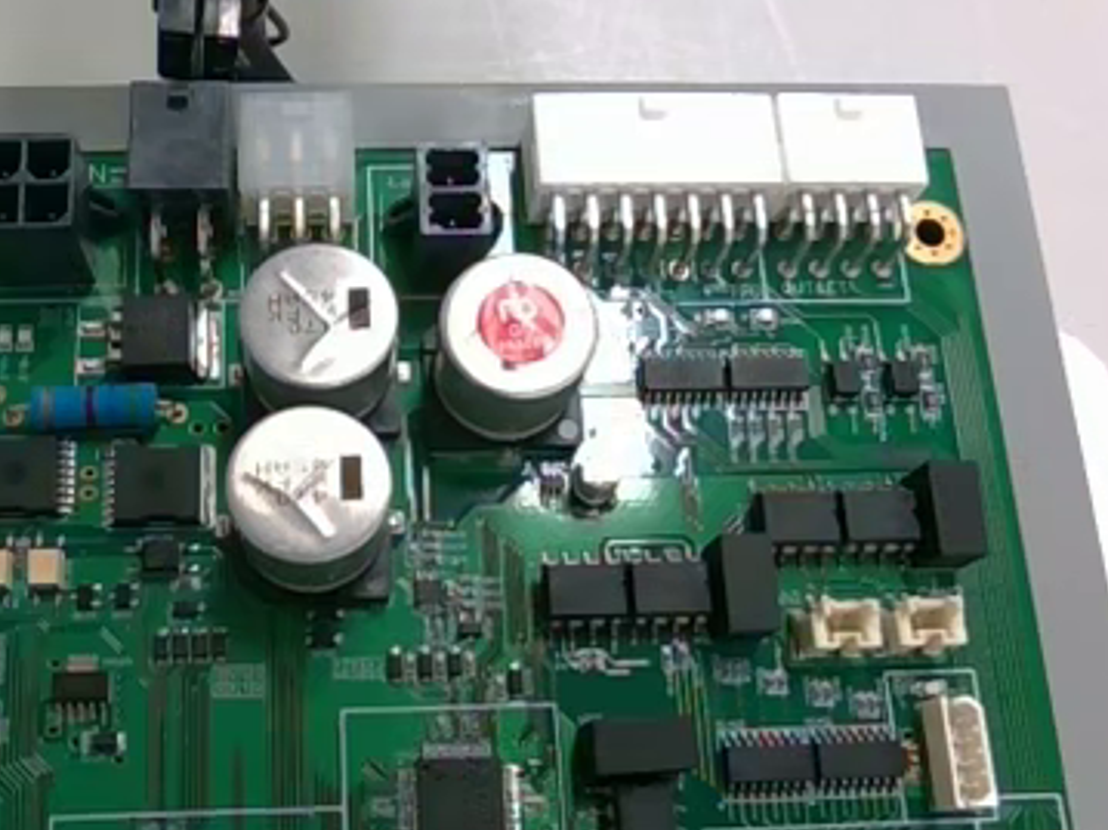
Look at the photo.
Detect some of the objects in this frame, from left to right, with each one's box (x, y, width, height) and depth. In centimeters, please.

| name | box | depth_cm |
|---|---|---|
| white plastic connector | [238, 86, 117, 158] | 14.6 |
| white plastic connector | [528, 93, 256, 129] | 14.8 |
| white plastic connector | [778, 93, 151, 104] | 15.1 |
| white plastic connector | [793, 596, 93, 61] | 14.0 |
| white plastic connector | [889, 592, 80, 65] | 14.0 |
| white plastic connector | [920, 694, 80, 117] | 13.8 |

